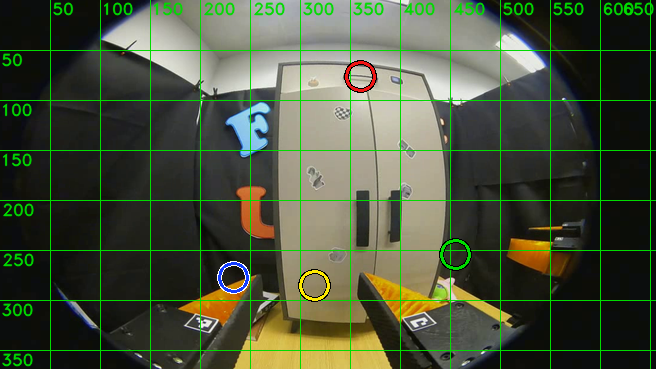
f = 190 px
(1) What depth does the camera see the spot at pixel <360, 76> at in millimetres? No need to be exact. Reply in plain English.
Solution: Approximately 489 millimeters.
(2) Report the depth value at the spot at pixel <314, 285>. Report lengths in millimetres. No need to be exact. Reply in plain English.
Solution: The camera is 430 millimeters from the spot at pixel <314, 285>.
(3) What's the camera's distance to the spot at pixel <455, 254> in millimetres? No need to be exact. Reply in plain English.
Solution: Roughly 940 millimeters from the viewpoint.
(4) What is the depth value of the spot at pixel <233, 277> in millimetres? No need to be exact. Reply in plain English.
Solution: About 809 millimeters.
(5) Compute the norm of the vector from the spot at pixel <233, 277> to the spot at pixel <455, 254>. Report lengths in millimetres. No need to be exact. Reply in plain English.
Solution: roughly 1343 millimeters
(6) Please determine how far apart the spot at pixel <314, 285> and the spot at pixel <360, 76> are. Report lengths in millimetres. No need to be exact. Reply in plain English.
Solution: It comes to 689 millimeters.
